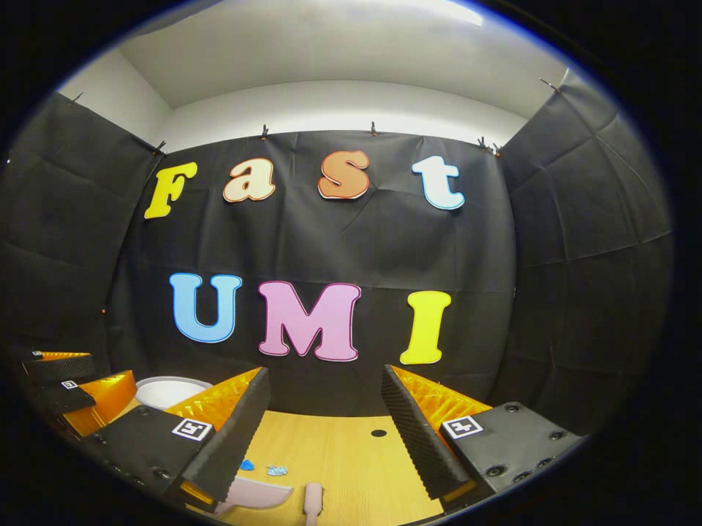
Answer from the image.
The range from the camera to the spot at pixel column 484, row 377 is 860 mm.
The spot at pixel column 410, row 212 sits 935 mm from the camera.
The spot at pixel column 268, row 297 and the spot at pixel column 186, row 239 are 503 mm apart.
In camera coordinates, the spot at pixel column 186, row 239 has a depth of 861 mm.
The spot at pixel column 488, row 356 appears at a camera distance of 874 mm.
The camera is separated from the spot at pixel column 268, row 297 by 844 mm.
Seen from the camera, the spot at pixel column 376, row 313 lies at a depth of 863 mm.
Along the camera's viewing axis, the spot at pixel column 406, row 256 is 904 mm out.
